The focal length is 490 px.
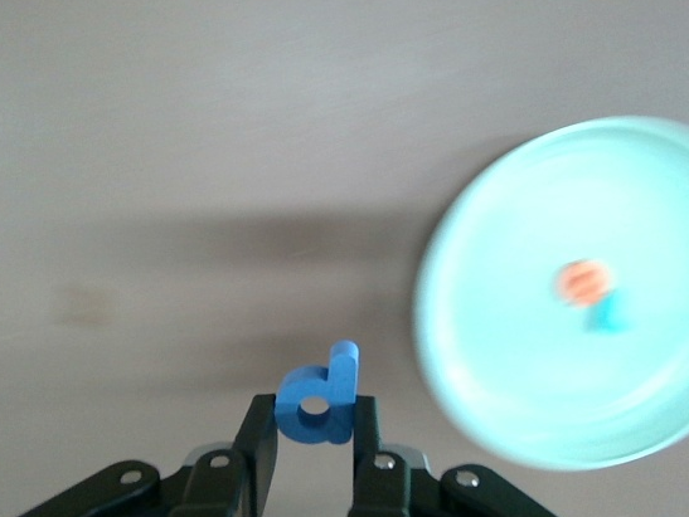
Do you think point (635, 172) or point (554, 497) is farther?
point (554, 497)

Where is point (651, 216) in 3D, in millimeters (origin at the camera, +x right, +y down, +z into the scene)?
(176, -24, 274)

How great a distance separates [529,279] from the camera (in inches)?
10.98

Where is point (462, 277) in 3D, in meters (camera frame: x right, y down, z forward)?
(0.067, 0.011, 0.276)

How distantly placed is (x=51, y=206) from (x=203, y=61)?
0.12m

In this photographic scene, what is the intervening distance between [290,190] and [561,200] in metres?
0.15

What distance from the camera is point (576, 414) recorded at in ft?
0.96

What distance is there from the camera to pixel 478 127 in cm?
26.8

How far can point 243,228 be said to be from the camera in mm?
275

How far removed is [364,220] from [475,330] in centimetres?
9.1

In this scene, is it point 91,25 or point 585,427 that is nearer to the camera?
point 91,25

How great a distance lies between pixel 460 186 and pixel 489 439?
0.15 meters

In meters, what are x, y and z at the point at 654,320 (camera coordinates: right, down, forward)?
(0.184, 0.037, 0.286)

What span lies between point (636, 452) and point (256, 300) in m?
0.24

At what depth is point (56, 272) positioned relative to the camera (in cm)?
27.6

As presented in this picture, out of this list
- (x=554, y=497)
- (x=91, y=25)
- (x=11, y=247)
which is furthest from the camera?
(x=554, y=497)

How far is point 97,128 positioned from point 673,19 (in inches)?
12.54

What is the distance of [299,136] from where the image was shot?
266mm

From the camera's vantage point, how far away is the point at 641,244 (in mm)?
278

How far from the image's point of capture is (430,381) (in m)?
0.30

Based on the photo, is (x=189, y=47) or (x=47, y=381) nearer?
(x=189, y=47)

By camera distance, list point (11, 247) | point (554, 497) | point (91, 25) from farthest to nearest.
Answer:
point (554, 497) → point (11, 247) → point (91, 25)

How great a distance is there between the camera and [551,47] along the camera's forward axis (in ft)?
0.85
